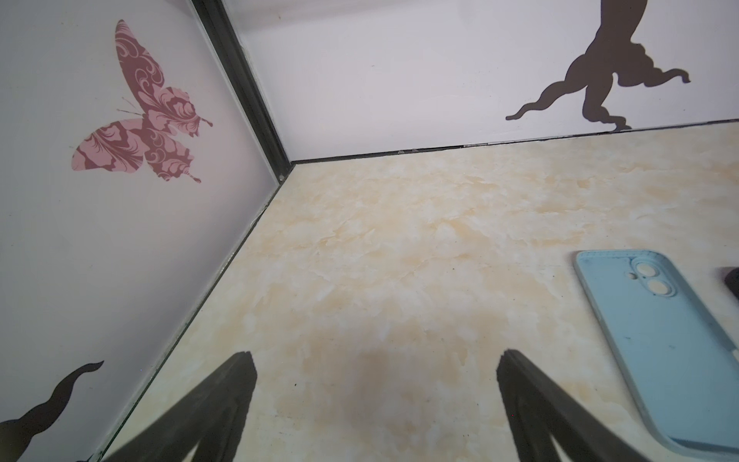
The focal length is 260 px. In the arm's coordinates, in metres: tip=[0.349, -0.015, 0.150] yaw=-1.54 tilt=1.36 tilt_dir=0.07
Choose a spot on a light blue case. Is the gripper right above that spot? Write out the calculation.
Light blue case: pixel (673, 349)
Where the gripper would land: (408, 460)
Error right in the image ≈ 0.210 m
Error up in the image ≈ 0.051 m
Image right, in the arm's axes = (cos(yaw), sin(yaw)) = (cos(-1.54), sin(-1.54)) = (0.031, -1.000)
Image up, in the arm's axes = (-sin(yaw), cos(yaw)) = (1.000, 0.031)
Move = error right × image right + error up × image up = 0.210 × (0.031, -1.000) + 0.051 × (1.000, 0.031) = (0.058, -0.208) m
Goal = tip + move = (0.349, -0.015) + (0.058, -0.208) = (0.407, -0.223) m
Length of the move = √(0.058² + (-0.208)²) = 0.216 m
Lined up (within 0.02 m)? 0.216 ≥ 0.02, so no
